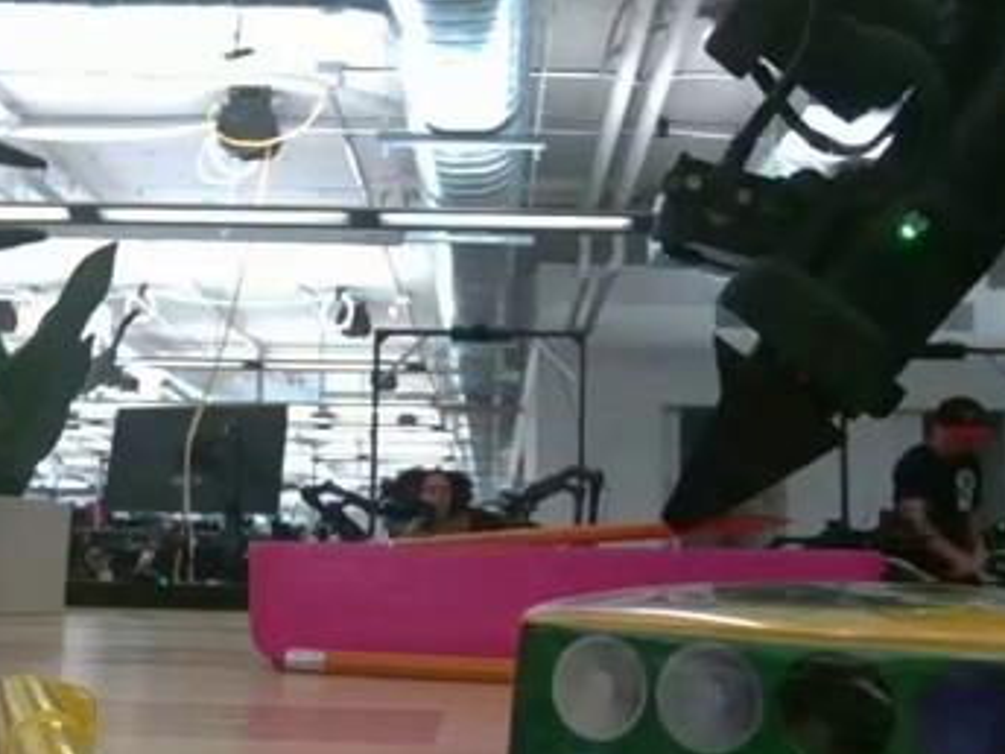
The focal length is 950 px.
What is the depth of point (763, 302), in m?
0.282
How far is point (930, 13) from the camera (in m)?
0.312
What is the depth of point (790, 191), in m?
0.346
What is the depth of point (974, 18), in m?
0.322
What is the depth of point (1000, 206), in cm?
32.3
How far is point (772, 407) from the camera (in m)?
0.355
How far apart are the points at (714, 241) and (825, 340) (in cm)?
9.2
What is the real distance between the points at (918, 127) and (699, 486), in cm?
14.7
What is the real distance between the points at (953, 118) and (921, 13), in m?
0.036
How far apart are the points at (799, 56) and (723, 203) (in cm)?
5.6
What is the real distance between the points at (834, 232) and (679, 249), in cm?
6.8
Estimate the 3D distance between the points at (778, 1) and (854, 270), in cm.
9.4
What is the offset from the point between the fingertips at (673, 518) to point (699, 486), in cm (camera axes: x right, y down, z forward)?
0.7, -1.3, -1.7
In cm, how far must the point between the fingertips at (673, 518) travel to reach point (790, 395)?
7.7
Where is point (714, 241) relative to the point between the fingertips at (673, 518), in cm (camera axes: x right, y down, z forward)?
0.9, -10.5, -3.2
